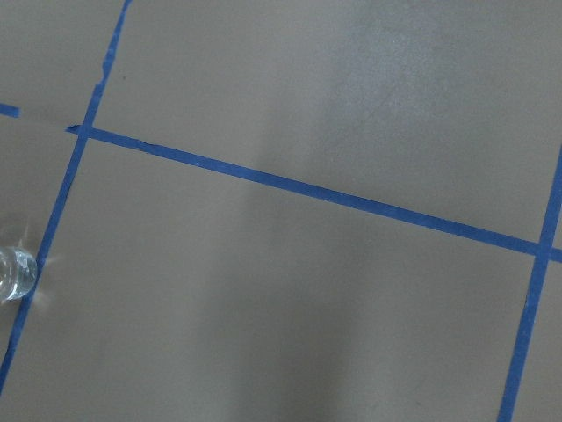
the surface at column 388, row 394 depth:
12.5 inches
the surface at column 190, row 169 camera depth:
14.0 inches
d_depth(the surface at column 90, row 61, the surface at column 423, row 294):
2.3 inches
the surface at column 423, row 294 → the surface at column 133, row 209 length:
10.0 inches
